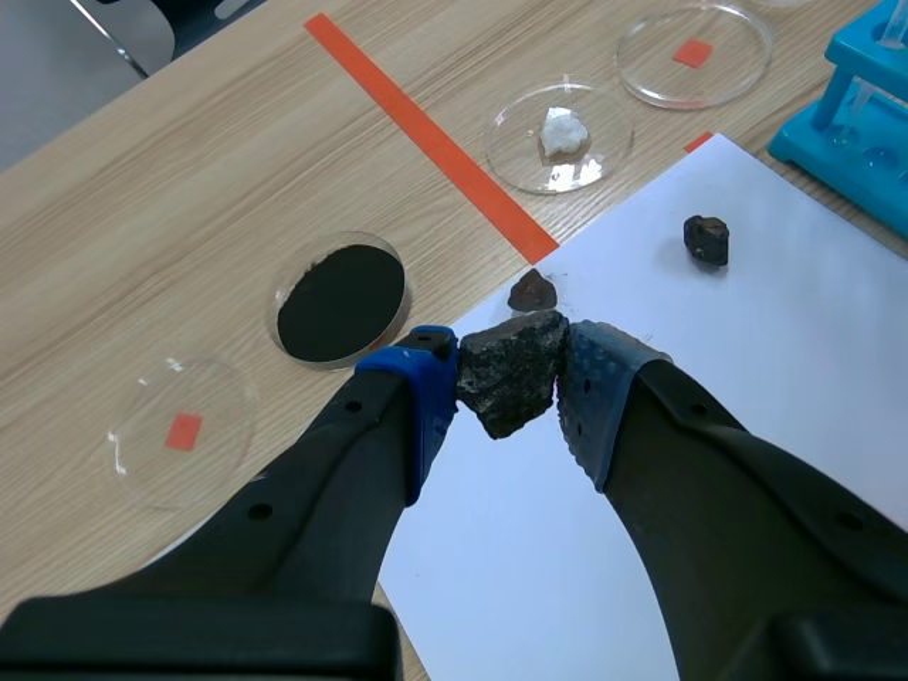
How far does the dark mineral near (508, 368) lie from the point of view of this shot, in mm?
131 millimetres
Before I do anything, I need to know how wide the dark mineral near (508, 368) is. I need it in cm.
2.7 centimetres
